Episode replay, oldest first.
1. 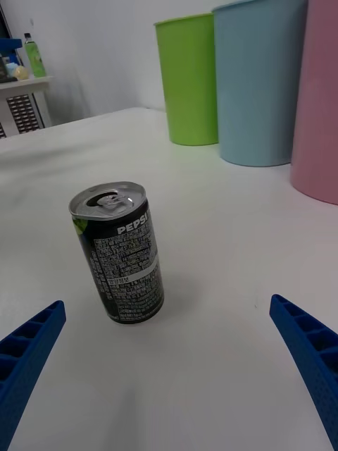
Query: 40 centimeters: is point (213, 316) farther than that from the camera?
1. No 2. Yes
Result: 1
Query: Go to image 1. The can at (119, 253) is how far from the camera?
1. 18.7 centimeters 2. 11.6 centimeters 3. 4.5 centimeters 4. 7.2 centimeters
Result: 1
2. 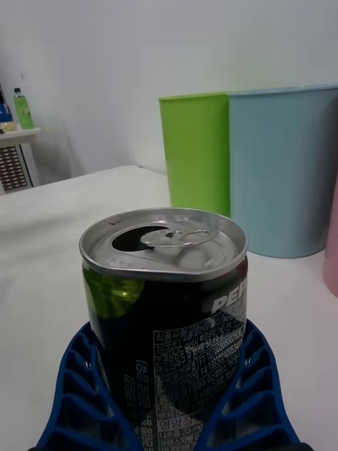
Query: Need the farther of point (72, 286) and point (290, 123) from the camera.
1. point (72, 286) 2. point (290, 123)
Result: 1
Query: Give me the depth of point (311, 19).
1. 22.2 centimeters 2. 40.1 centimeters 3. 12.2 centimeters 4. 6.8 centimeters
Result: 2
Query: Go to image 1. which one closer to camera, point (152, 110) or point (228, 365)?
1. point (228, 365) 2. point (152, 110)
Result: 1
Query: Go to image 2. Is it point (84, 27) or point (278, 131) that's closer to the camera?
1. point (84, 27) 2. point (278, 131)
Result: 2
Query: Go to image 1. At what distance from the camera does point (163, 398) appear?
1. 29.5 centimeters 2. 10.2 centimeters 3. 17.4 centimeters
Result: 3
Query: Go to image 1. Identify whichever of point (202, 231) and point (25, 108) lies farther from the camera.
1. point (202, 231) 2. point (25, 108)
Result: 2
